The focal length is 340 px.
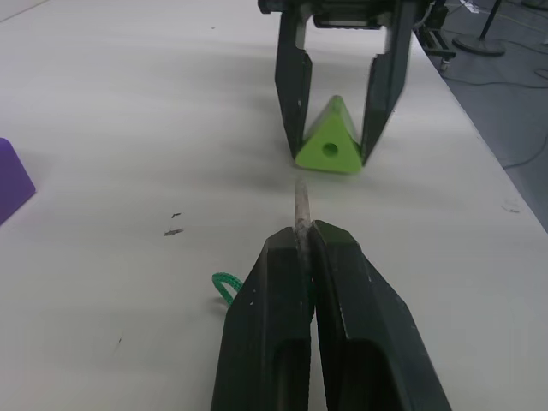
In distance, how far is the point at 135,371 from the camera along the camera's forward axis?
0.330ft

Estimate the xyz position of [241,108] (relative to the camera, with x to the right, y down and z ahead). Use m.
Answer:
(-0.021, -0.062, 0.217)

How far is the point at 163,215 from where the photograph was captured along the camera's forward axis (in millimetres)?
146

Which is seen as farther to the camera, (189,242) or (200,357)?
(189,242)

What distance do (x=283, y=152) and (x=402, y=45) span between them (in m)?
0.075

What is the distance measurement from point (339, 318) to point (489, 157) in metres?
0.184

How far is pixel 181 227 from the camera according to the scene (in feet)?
0.465

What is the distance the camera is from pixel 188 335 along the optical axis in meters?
0.109

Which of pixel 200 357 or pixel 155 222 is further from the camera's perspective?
pixel 155 222

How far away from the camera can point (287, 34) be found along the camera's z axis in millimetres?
157

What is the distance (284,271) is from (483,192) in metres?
0.147

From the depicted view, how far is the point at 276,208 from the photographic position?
15.3 centimetres

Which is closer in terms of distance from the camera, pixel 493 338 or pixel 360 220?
pixel 493 338

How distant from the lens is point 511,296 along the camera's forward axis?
127 millimetres

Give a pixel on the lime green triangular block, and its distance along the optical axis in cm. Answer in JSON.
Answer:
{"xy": [330, 145], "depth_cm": 16.7}

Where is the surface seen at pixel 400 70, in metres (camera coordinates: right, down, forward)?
(0.057, -0.061, 0.152)

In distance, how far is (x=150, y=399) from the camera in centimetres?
9.6

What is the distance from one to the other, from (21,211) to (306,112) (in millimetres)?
137
